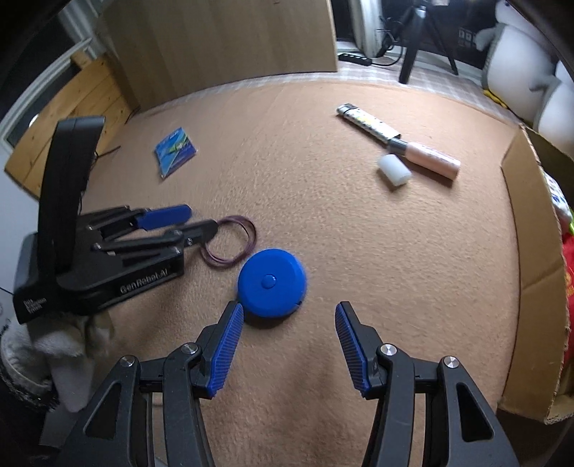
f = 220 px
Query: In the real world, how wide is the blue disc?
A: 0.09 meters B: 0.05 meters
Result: B: 0.05 meters
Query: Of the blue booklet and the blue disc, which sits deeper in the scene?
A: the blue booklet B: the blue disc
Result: A: the blue booklet
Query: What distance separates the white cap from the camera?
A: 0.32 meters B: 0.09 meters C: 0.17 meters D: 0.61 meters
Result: C: 0.17 meters
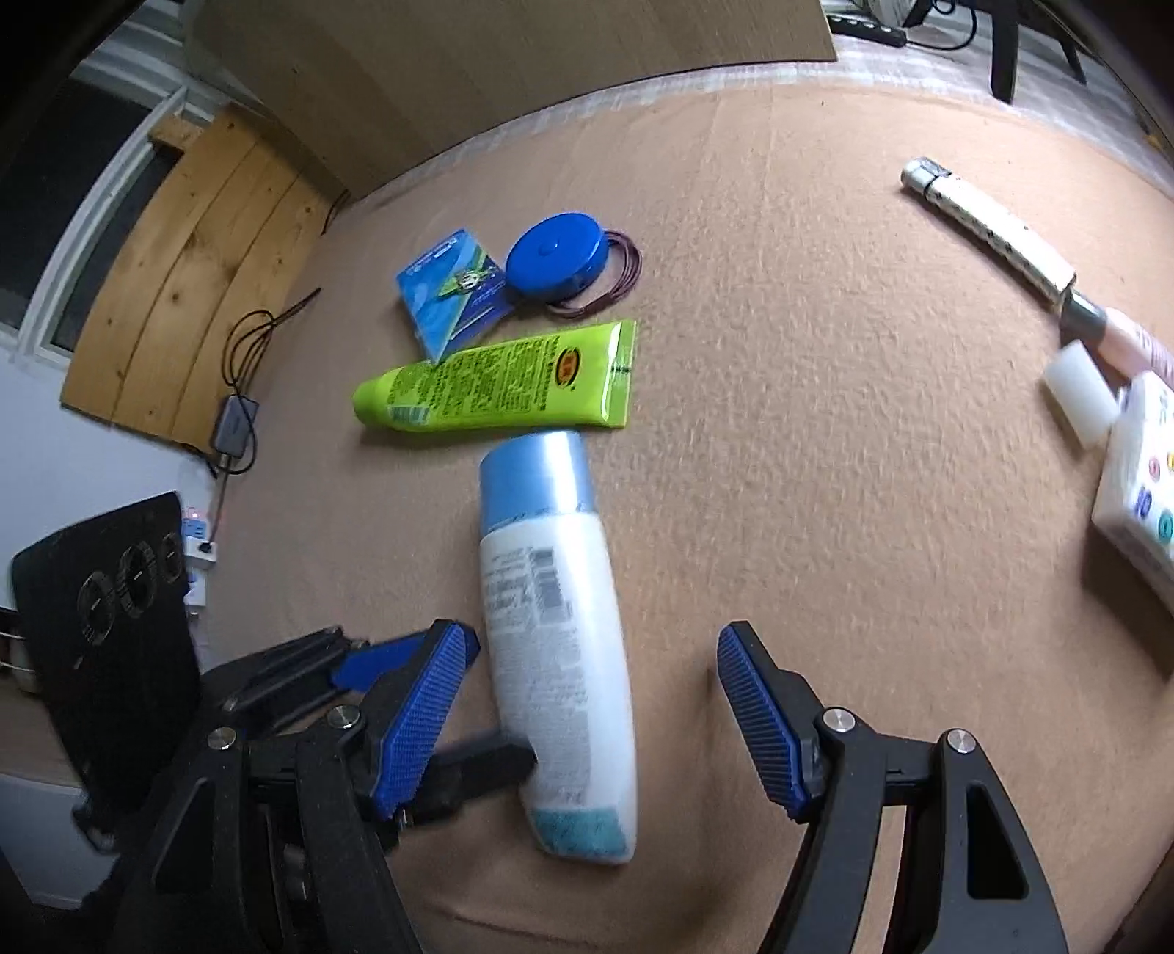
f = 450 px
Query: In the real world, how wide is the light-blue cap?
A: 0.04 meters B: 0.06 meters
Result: A: 0.04 meters
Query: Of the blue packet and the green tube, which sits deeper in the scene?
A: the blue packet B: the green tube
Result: A: the blue packet
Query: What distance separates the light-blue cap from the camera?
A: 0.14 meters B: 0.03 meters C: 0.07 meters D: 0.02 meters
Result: A: 0.14 meters
